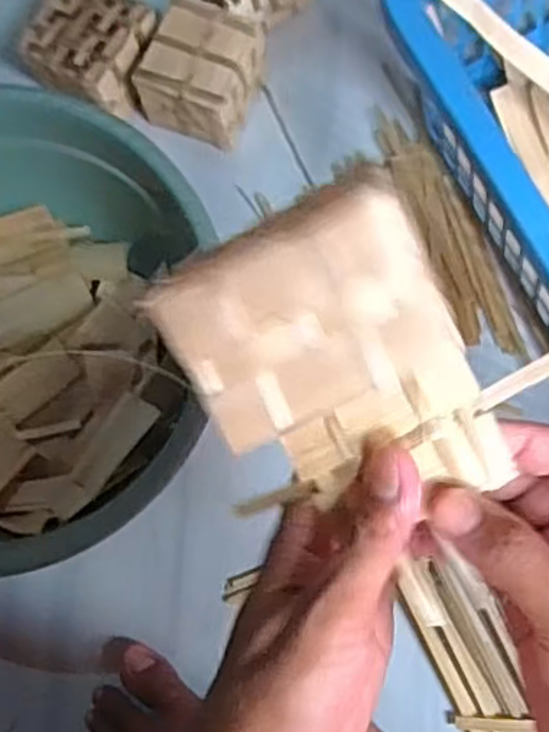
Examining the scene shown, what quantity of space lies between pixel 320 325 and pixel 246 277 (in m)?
0.023

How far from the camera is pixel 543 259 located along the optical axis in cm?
45.2

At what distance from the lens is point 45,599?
1.863ft

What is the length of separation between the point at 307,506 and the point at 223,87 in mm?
390

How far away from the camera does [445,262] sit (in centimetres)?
58.7

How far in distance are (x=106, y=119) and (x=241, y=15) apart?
134 millimetres

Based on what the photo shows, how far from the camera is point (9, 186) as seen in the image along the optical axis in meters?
0.610

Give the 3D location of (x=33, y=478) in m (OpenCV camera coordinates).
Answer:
(-0.163, 0.080, 0.567)

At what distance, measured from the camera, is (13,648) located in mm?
566

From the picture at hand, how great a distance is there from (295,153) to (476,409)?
0.410m

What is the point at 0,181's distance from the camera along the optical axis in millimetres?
606

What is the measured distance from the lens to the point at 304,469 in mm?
294

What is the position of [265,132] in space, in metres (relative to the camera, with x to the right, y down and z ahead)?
(-0.004, -0.167, 0.657)

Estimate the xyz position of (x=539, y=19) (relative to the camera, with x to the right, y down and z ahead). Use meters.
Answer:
(0.193, -0.242, 0.633)

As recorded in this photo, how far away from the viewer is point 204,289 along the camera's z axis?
22.3 centimetres

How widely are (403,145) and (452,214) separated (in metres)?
0.069

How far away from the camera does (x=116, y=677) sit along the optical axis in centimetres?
55.5
